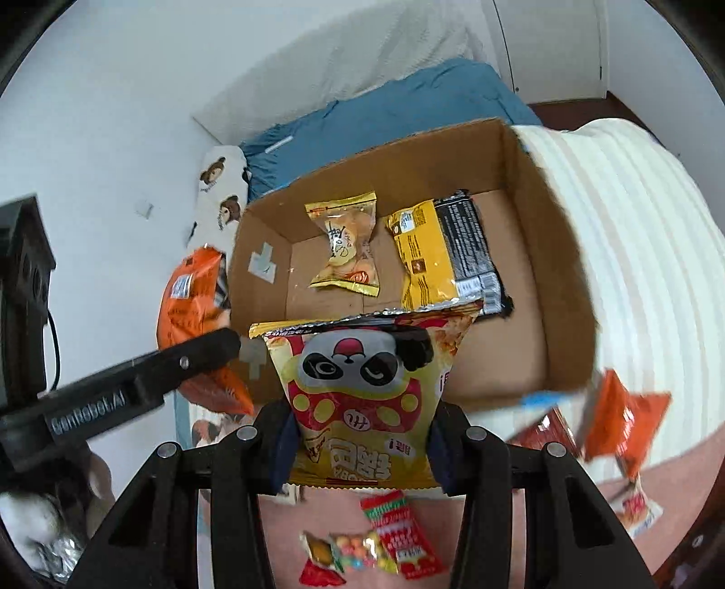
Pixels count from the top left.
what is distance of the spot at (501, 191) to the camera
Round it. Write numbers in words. thirty centimetres
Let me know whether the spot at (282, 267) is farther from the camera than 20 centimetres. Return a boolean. true
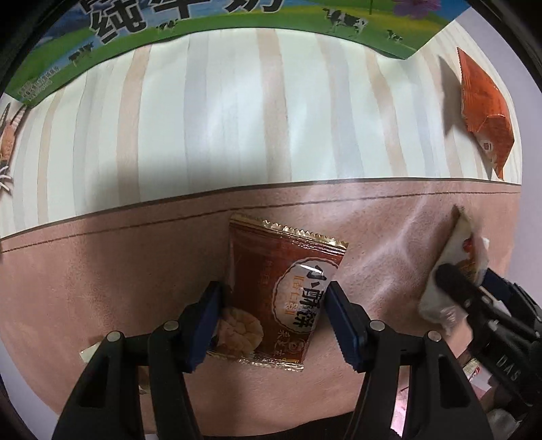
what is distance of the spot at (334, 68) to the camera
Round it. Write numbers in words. ten centimetres
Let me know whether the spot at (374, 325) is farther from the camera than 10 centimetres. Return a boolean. false
